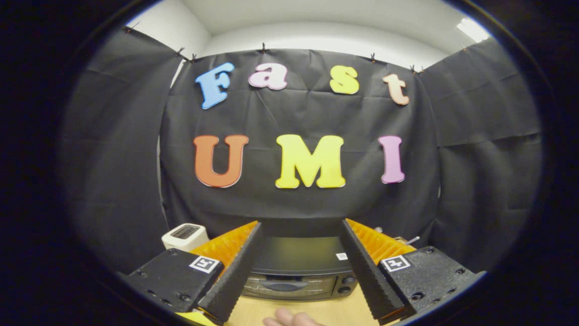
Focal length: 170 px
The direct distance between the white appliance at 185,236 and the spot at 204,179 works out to 35.9 centimeters.
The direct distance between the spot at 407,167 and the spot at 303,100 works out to 74.0 centimeters.
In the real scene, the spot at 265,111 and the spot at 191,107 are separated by 46.4 centimeters, point to point.
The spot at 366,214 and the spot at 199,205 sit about 84.5 centimeters from each other.
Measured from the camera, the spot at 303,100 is 84.1 centimeters away.
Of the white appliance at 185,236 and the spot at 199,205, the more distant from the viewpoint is the spot at 199,205.
